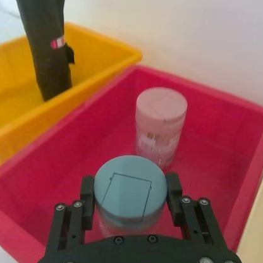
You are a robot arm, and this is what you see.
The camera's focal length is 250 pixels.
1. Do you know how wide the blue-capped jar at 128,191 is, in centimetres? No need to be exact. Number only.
5
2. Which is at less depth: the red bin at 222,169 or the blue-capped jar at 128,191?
blue-capped jar
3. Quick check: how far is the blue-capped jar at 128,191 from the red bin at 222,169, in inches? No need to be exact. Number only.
6
